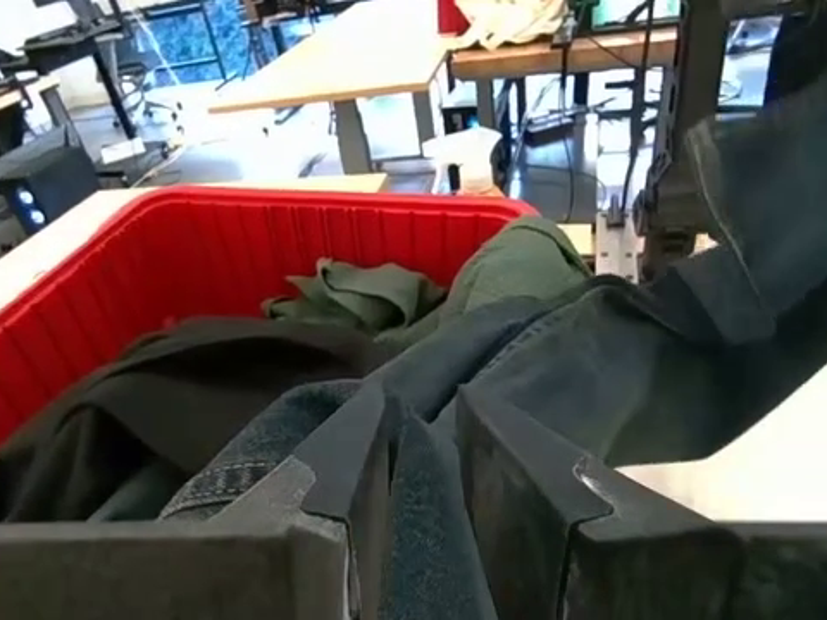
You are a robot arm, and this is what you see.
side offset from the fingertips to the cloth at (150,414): left: 13.9 cm
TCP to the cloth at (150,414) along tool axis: 19.2 cm
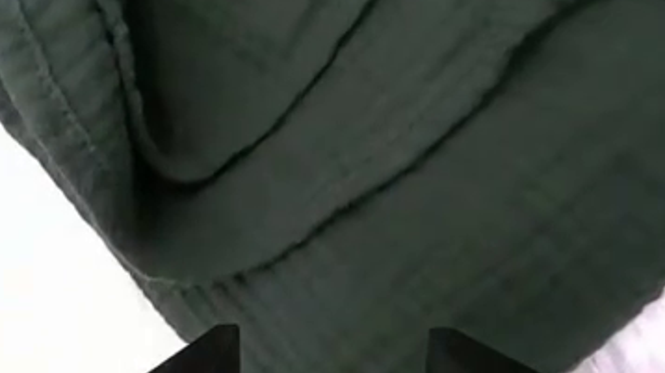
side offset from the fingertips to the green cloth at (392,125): right: 1.7 cm
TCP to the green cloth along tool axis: 4.6 cm
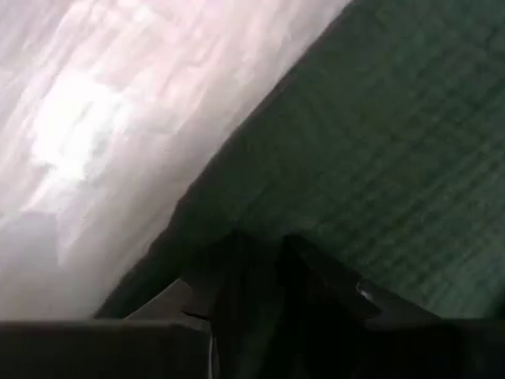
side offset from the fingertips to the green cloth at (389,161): right: 3.7 cm
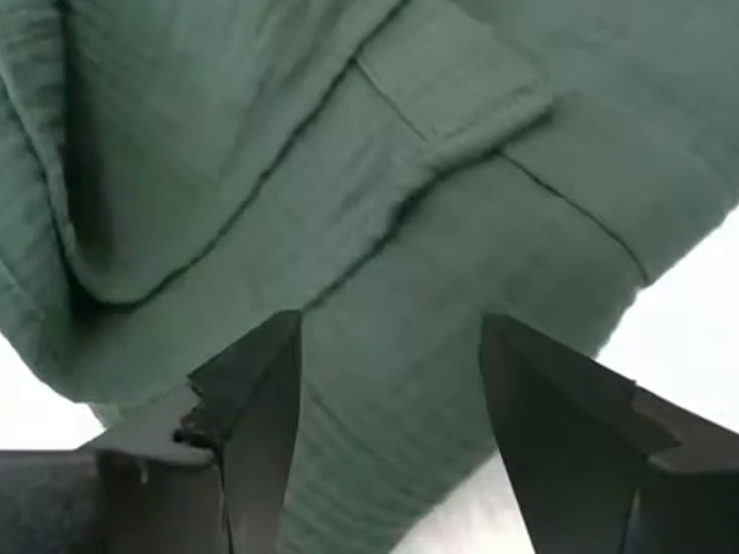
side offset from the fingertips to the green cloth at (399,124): right: 0.6 cm
